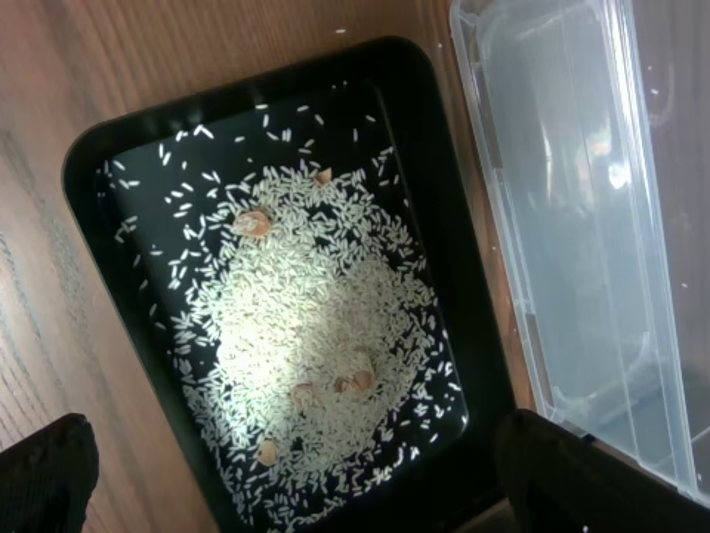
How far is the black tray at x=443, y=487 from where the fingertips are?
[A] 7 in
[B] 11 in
[B] 11 in
